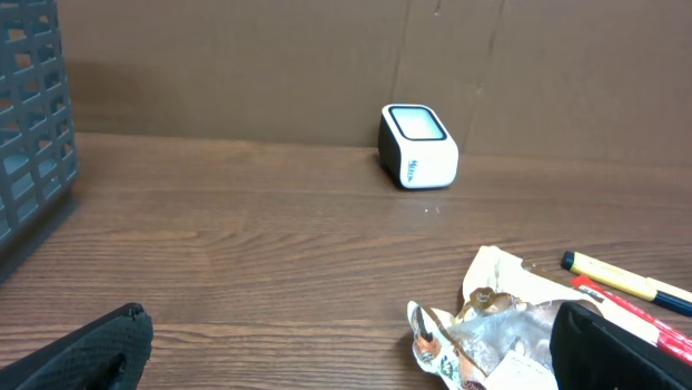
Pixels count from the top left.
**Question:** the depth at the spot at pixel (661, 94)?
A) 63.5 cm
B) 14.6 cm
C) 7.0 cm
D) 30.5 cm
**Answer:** A

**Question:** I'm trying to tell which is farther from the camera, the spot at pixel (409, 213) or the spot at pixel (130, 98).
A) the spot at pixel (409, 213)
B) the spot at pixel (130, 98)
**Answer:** B

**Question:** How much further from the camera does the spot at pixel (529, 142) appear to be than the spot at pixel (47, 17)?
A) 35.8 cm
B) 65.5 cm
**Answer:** A

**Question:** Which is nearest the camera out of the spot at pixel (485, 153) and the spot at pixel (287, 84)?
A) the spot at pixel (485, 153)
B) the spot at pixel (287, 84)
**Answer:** B

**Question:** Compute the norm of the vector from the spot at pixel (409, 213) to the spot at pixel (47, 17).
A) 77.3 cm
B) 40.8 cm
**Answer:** B

